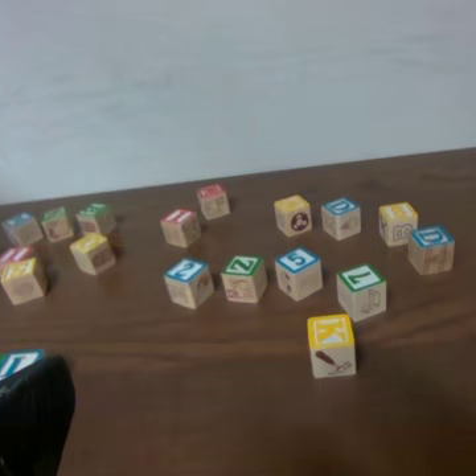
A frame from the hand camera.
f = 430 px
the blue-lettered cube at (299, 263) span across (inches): 1.7
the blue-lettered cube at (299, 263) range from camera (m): 0.367
